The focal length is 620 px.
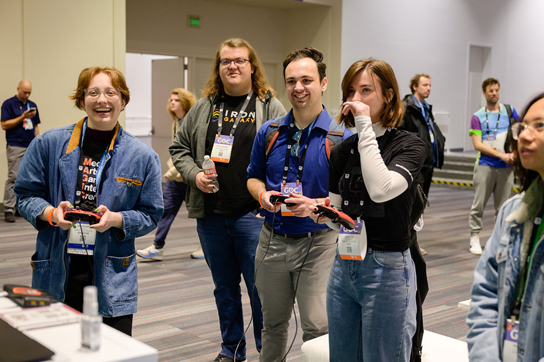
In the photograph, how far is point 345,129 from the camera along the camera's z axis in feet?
8.51

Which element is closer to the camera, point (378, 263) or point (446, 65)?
point (378, 263)

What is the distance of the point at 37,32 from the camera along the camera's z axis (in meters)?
8.31

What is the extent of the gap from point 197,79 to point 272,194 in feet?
30.0

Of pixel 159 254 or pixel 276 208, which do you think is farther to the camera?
pixel 159 254

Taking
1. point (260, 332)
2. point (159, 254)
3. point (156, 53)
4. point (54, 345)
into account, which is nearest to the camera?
point (54, 345)

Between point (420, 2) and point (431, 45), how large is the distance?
95 cm

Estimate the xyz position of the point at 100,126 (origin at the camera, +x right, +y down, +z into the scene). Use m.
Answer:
(-0.64, -0.20, 2.32)

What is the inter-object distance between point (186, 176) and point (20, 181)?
40.3 inches

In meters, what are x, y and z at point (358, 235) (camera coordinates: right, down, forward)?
(0.28, 0.17, 1.97)

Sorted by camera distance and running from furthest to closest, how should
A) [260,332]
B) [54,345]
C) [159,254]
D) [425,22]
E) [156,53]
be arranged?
[425,22] → [156,53] → [159,254] → [260,332] → [54,345]

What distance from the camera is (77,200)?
7.47 feet

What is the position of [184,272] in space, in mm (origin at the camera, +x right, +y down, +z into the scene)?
(-766, 802, 5424)

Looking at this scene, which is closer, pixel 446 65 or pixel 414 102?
pixel 414 102

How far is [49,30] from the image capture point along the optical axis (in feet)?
27.5

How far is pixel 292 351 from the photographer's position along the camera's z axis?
3.61 meters

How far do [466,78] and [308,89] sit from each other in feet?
41.5

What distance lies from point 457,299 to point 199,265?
7.62ft

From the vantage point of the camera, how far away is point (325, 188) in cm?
259

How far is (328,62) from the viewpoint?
38.5ft

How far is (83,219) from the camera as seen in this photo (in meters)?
2.11

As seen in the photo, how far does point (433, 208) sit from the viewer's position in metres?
9.47

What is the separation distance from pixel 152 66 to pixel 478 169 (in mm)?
7398
